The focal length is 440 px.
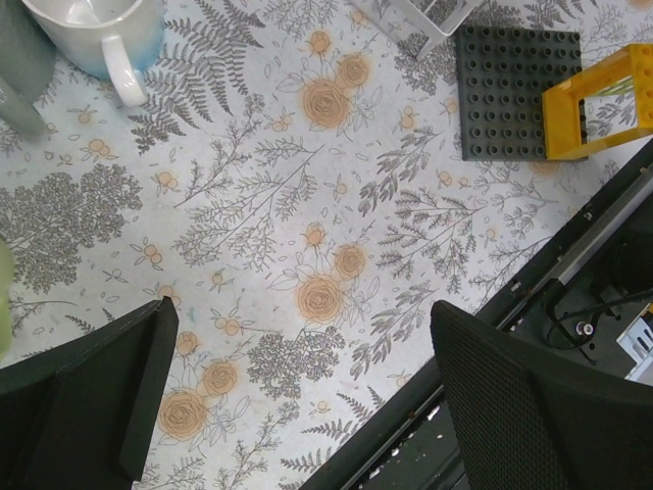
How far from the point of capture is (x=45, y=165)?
338 mm

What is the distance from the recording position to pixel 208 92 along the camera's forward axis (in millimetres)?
370

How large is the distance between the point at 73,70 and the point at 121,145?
0.235 feet

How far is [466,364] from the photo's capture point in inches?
4.55

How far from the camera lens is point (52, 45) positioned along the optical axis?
33.6 centimetres

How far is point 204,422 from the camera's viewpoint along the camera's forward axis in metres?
0.352

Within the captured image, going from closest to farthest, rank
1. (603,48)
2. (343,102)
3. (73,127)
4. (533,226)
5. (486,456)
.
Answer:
(486,456), (73,127), (343,102), (533,226), (603,48)

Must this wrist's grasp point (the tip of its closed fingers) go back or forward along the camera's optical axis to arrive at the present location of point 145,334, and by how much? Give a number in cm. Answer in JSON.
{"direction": "back", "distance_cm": 3.0}

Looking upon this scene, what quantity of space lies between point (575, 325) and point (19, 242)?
1.601 ft

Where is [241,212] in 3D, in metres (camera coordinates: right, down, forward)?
(-0.073, -0.027, 0.369)

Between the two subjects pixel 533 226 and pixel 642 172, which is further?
pixel 642 172

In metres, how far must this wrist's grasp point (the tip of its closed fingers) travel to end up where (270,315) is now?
0.227

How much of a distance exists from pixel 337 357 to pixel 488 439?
283 mm

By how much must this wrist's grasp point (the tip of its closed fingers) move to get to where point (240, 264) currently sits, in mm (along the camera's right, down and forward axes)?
(-64, -4, 218)

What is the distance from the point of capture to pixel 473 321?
120 mm

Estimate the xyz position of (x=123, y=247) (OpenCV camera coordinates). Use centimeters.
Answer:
(-16.4, 0.2, 34.7)

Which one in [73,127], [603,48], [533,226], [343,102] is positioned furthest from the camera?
[603,48]

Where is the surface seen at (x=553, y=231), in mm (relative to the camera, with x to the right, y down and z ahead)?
(219, -13, 432)

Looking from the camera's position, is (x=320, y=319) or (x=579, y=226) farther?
(x=579, y=226)

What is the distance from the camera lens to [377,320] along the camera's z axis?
1.276 ft

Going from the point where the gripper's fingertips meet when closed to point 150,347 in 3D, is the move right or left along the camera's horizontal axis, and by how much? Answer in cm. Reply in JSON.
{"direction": "left", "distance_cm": 4.1}

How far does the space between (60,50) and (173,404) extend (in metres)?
0.285

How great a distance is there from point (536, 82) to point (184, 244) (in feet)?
1.180

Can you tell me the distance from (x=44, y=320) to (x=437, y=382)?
0.337m

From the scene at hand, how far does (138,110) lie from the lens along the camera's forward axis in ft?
1.169

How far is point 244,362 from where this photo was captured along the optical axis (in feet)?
1.187

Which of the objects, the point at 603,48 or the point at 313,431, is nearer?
the point at 313,431
